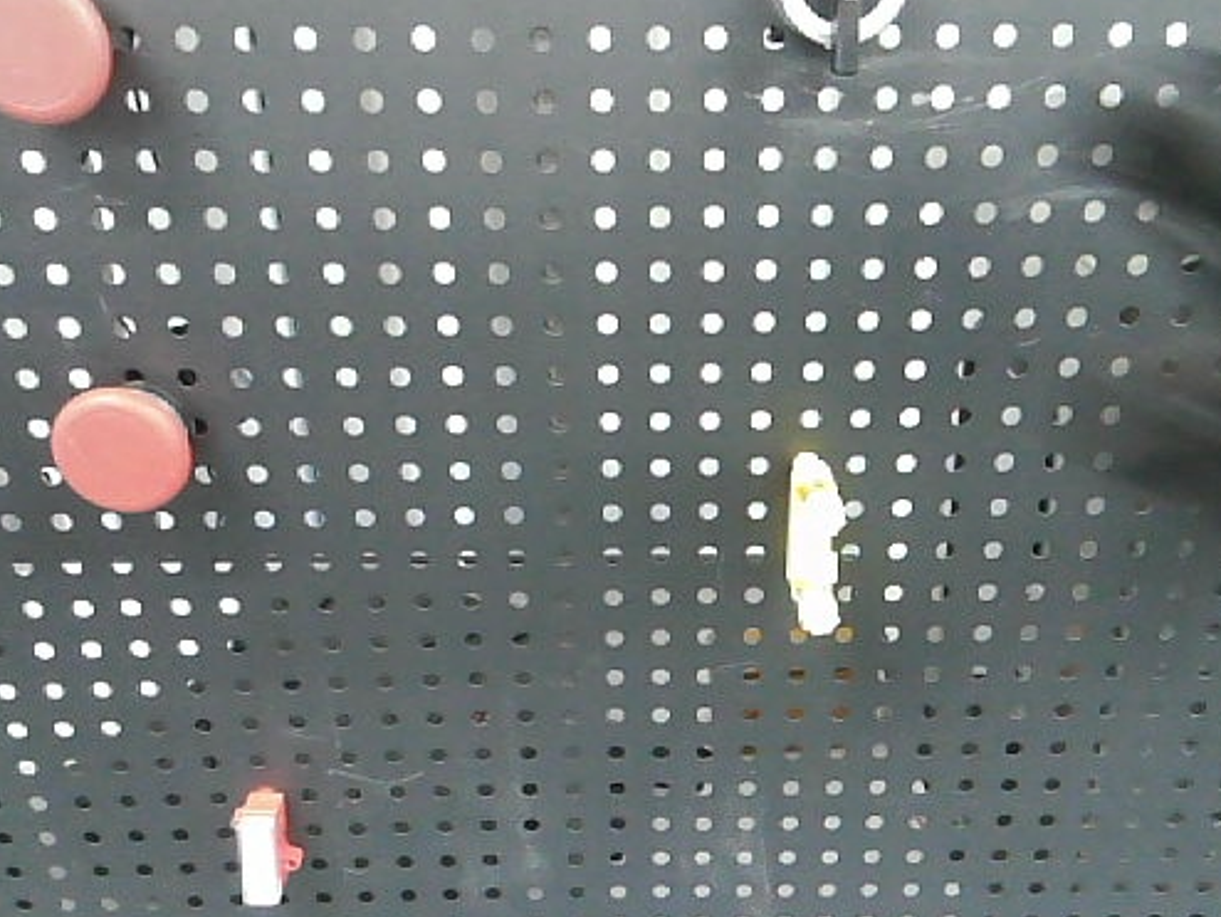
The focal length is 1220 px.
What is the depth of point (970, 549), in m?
0.40
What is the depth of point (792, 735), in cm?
43.2
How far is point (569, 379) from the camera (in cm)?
37.5
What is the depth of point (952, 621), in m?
0.41
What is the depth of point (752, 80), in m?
0.34
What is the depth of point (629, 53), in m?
0.33
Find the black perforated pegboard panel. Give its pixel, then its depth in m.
(456, 557), 0.399 m
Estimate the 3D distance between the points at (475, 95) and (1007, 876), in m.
0.33
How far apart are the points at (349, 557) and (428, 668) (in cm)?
4.9
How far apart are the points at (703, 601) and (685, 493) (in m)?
0.04
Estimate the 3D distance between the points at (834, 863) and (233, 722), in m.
0.22
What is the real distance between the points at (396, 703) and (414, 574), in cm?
5.1
